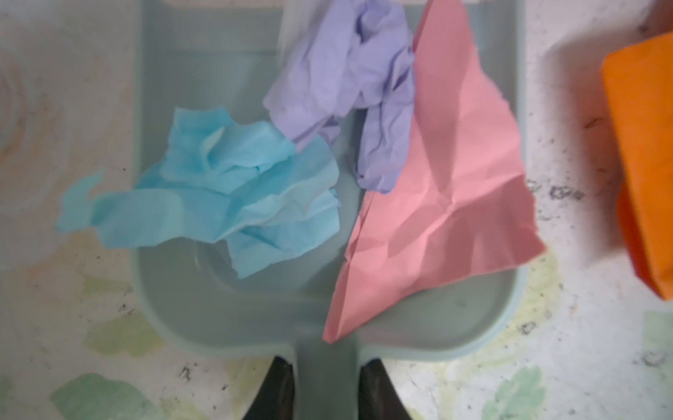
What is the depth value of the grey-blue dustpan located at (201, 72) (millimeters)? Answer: 90 millimeters.
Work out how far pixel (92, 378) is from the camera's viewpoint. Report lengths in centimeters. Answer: 10.2 centimeters.
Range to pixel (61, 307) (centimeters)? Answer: 9.9 centimeters.
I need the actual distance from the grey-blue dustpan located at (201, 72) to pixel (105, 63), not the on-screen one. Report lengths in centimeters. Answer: 3.9 centimeters.
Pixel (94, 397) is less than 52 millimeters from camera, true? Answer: Nope.
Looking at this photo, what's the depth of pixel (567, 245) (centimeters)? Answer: 9.8 centimeters.
